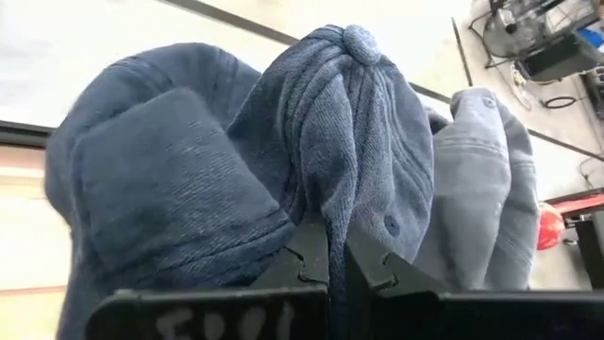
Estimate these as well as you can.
**Question:** What's the distance from my viewpoint to the point at (343, 117)? (Unit: centimetres) Just the number.
**Answer:** 10.4

**Question:** Which is nearer in depth, the point at (485, 211) or the point at (0, 169)?
**Answer:** point at (485, 211)

**Question:** the point at (540, 276) vs the point at (383, 160), which is further away
**Answer:** point at (540, 276)

**Question:** Give the depth of the point at (482, 16) relative to the camera. (Unit: centimetres) Just the number.
**Answer:** 351.0

